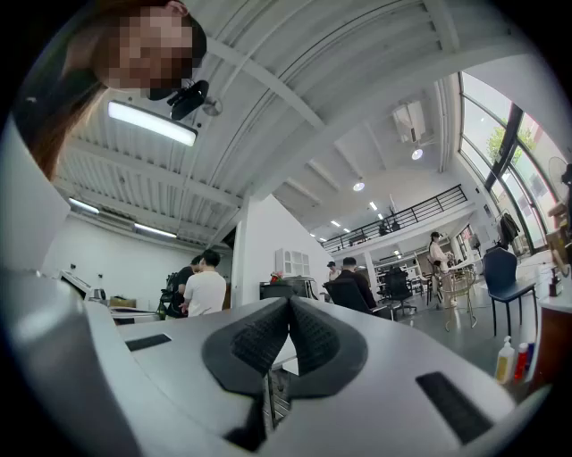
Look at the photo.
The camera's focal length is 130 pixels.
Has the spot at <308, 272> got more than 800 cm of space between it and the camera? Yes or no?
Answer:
No.
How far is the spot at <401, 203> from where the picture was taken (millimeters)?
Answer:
The camera is 5336 mm from the spot at <401, 203>.
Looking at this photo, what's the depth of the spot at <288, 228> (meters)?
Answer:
The depth is 4.056 m.
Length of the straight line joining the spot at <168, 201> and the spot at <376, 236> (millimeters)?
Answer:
It's about 7915 mm.
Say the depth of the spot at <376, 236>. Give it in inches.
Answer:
It's 234.1 in away.
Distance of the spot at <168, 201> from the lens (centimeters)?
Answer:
Around 245.8 cm.
